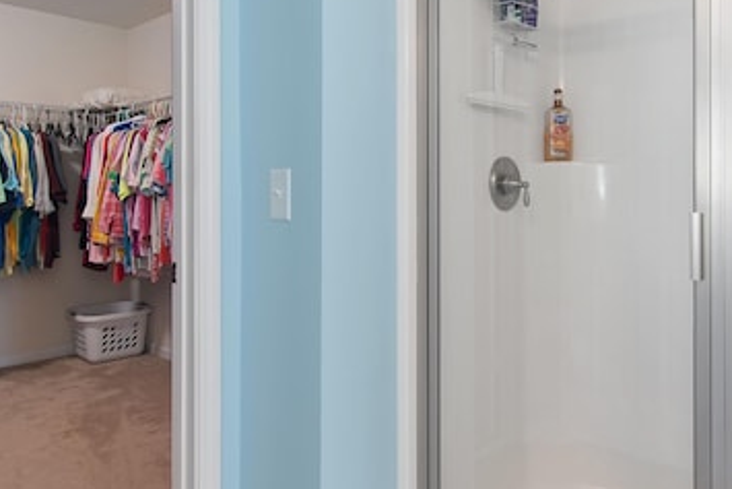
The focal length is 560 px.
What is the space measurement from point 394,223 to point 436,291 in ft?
0.73

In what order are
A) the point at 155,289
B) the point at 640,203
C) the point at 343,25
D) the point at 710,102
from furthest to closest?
1. the point at 155,289
2. the point at 640,203
3. the point at 343,25
4. the point at 710,102

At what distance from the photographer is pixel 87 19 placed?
14.7ft

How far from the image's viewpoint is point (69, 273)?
4568 millimetres

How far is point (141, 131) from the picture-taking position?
3366 millimetres

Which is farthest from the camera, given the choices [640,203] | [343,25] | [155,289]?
[155,289]

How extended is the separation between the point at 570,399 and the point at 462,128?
3.26ft

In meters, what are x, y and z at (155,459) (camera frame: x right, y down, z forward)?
(-0.87, 0.92, 2.68)

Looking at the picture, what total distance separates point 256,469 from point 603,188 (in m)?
1.37

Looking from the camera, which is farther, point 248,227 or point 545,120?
point 545,120

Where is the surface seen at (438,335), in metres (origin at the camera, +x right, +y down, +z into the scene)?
(0.21, 0.25, 1.57)

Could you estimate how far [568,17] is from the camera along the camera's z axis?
193 centimetres

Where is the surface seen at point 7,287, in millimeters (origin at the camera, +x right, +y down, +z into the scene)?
(-2388, 275, 4336)

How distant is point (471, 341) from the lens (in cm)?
167

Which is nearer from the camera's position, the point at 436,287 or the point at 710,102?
the point at 710,102

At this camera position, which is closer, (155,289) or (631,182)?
(631,182)

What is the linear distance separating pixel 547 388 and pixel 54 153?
11.9 ft

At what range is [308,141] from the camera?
1.36 m

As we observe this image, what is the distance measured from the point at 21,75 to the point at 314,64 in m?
3.73

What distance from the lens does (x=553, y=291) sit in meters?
1.87

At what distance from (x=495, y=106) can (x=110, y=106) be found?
3.10 metres

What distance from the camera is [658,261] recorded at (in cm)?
169

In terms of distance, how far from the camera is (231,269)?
1561 mm
